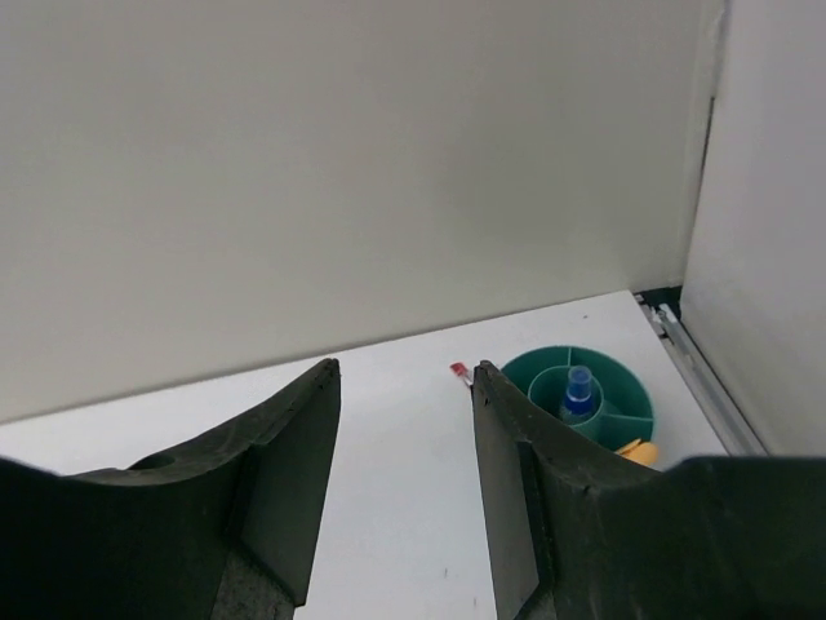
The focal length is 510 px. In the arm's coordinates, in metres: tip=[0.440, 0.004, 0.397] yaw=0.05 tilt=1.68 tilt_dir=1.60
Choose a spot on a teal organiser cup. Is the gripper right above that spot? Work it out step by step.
Teal organiser cup: pixel (621, 420)
Going straight down, the gripper lands: below the image
Gap right in the image ≈ 0.118 m
Gap up in the image ≈ 0.155 m
Image right, in the arm's axes = (cos(yaw), sin(yaw)) = (cos(0.05), sin(0.05)) = (0.999, 0.050)
Image up, in the arm's axes = (-sin(yaw), cos(yaw)) = (-0.050, 0.999)
Move = gap right * image right + gap up * image up = 0.118 * (0.999, 0.050) + 0.155 * (-0.050, 0.999) = (0.110, 0.161) m
Goal = tip + move = (0.440, 0.004) + (0.110, 0.161) = (0.550, 0.165) m
Distance to move = sqrt(0.110^2 + 0.161^2) = 0.195 m
Lined up (within 0.02 m)? 0.195 >= 0.02, so no
